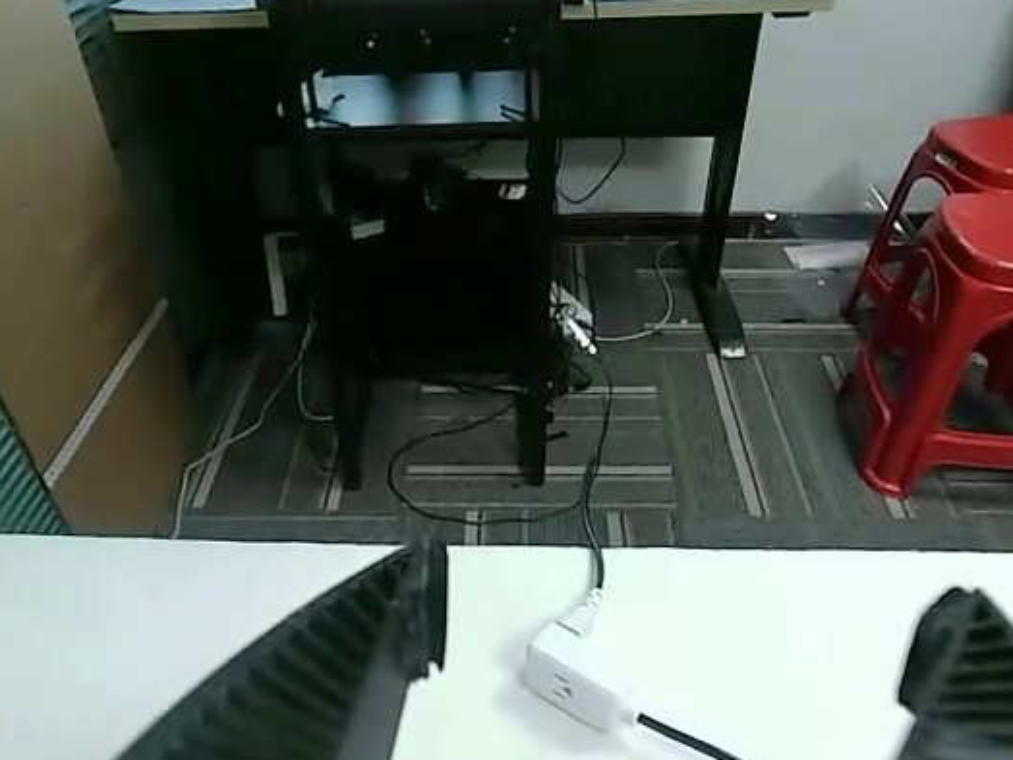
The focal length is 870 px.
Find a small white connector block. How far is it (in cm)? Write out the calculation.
Position in the image: (561, 672)
Edges: (531, 646), (634, 715)
Span in the image = √((634 − 531)² + (715 − 646)²) = 124 px
Real span ≈ 5.3 cm
Distance from the camera = focal length × real span / span in the image = 870 × 5.3 / 124 = 37.2 cm
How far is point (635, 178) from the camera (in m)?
2.04
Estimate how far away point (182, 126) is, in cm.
162.3
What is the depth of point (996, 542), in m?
1.34
